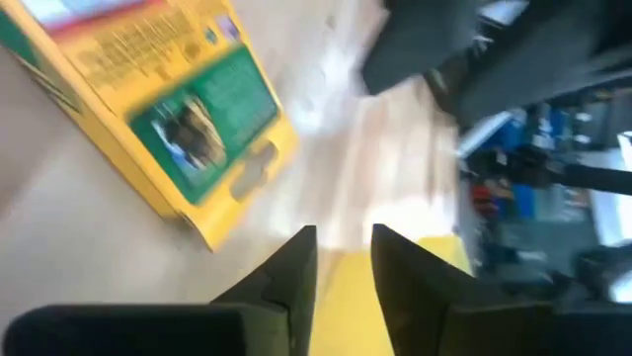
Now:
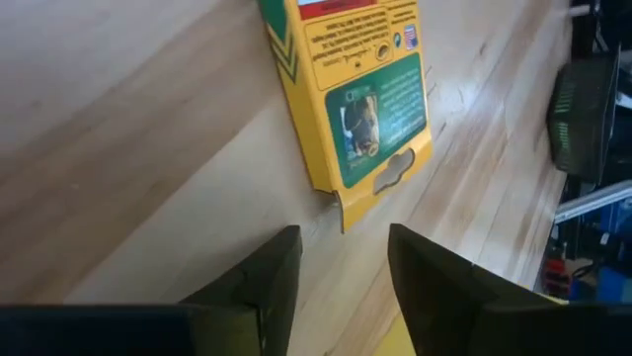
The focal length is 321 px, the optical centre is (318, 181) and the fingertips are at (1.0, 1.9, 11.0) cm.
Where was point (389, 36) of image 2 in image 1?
[196, 33]
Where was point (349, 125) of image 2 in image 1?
[172, 139]
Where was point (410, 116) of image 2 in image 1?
[255, 108]
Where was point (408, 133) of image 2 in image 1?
[259, 127]
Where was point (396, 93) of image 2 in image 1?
[227, 89]
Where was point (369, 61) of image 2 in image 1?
[177, 65]
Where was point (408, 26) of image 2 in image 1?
[219, 17]
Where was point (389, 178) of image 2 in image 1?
[251, 180]
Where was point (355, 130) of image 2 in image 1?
[185, 141]
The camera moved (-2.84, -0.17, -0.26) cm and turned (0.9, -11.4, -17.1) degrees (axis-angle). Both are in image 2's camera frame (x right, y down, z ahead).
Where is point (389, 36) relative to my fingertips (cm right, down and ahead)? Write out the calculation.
Match in image 1: (196, 33)
Lens distortion: small
Corrected for the turn = (196, 33) rotated by (-0.9, 11.4, 17.1) degrees = (309, 26)
Disparity in x = 309 − 389 = -80 px
Pixels from centre = 309 − 318 = -9 px
Depth = (focal length × move right − pixels from centre × move ahead) ÷ disparity = (321 × (-2.84) − (-9) × (-0.26)) ÷ (-80) = (-911.64 − 2.34) ÷ (-80) = -913.98 ÷ (-80) = 11.4 cm
Right of the camera = (x − centre x) × depth ÷ focal length = (389 − 318) × 11.4 ÷ 321 = 2.5 cm
Down from the camera = (y − centre y) × depth ÷ focal length = (36 − 181) × 11.4 ÷ 321 = -5.1 cm
Offset = (right, down, depth) − fingertips = (2.5, -5.1, 11.4) − (1.0, 1.9, 11.0) = (1.5, -7.0, 0.4) cm
Between the fingers? no
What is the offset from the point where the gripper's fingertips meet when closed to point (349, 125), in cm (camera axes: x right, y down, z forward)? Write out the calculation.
Match in image 1: (172, 139)
Lens distortion: small
Corrected for the turn = (172, 139) rotated by (-0.9, 11.4, 17.1) degrees = (259, 117)
Disparity in x = 259 − 349 = -90 px
Pixels from centre = 259 − 318 = -59 px
Depth = (focal length × move right − pixels from centre × move ahead) ÷ disparity = (321 × (-2.84) − (-59) × (-0.26)) ÷ (-90) = (-911.64 − 15.34) ÷ (-90) = -926.98 ÷ (-90) = 10.3 cm
Right of the camera = (x − centre x) × depth ÷ focal length = (349 − 318) × 10.3 ÷ 321 = 1.0 cm
Down from the camera = (y − centre y) × depth ÷ focal length = (125 − 181) × 10.3 ÷ 321 = -1.8 cm
Offset = (right, down, depth) − fingertips = (1.0, -1.8, 10.3) − (1.0, 1.9, 11.0) = (0.0, -3.7, -0.7) cm
Between the fingers? no
